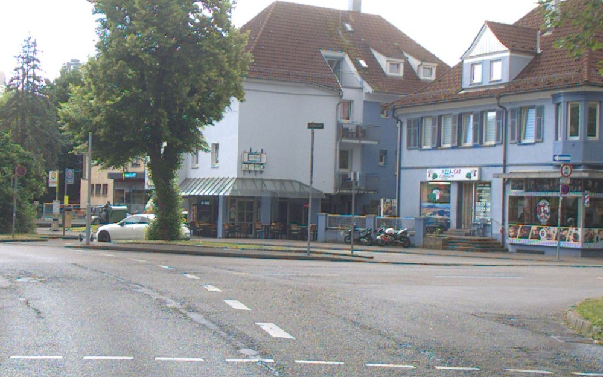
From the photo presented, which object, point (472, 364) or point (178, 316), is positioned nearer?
point (472, 364)

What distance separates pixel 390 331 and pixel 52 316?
175 inches

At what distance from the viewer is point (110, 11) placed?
34.2m

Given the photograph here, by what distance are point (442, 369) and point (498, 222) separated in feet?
130

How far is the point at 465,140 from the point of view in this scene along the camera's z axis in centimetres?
5090

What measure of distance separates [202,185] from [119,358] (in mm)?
49715

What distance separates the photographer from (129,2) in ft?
114

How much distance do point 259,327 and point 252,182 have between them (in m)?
44.0

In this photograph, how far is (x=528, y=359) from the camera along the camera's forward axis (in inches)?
420

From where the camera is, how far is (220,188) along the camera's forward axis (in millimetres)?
56878

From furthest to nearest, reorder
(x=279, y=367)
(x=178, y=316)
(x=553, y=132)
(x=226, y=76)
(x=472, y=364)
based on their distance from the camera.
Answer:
(x=553, y=132) → (x=226, y=76) → (x=178, y=316) → (x=472, y=364) → (x=279, y=367)

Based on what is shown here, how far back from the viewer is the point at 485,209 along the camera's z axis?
162 feet

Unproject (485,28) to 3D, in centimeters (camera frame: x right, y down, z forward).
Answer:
(920, -766, 4982)

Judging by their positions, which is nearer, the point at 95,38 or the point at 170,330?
the point at 170,330

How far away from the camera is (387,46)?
2566 inches

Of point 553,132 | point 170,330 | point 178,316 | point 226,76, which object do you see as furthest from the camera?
point 553,132

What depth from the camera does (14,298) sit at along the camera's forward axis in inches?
599

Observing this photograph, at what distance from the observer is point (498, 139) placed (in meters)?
48.4

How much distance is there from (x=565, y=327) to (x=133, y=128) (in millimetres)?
26579

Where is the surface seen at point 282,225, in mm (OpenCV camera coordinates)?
(-1120, 2051, 57343)

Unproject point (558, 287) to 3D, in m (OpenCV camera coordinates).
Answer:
(6.26, 2.31, 24.45)

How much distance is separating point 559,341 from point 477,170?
37.1m

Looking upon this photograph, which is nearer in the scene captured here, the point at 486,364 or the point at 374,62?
the point at 486,364
